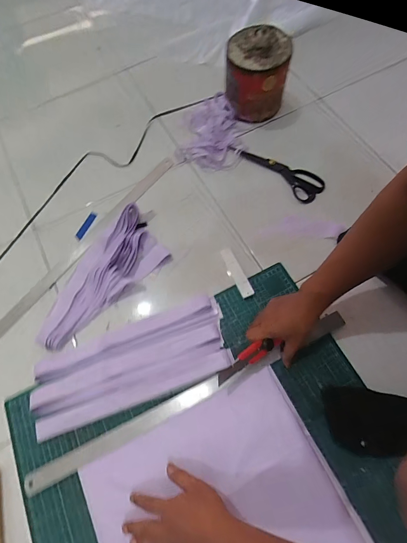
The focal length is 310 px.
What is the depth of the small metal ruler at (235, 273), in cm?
65.5
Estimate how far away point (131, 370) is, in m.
0.58
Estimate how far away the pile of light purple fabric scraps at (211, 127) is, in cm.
79.5
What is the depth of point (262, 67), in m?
0.69
